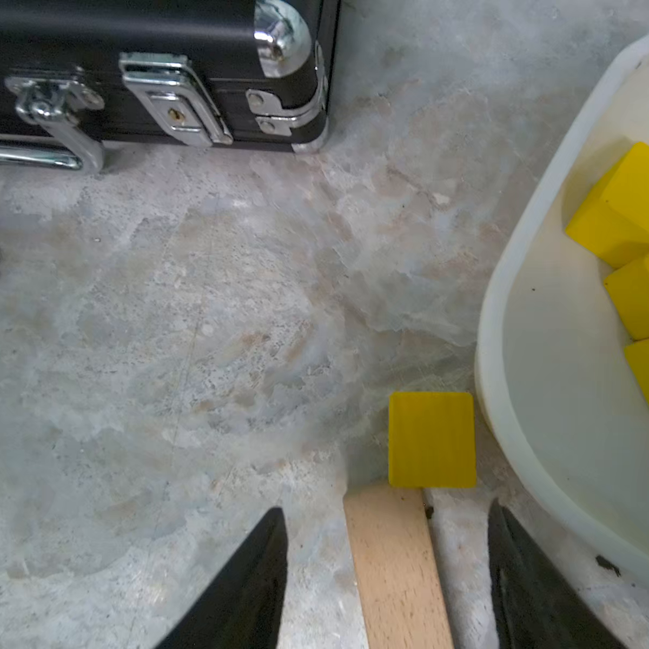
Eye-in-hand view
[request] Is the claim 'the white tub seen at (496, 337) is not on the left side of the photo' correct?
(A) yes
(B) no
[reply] (A)
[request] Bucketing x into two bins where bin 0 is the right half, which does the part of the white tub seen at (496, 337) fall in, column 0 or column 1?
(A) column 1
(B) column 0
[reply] (B)
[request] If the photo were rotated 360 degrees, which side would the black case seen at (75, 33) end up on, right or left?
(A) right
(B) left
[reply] (B)
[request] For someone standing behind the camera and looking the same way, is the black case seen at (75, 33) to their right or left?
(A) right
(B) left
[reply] (B)
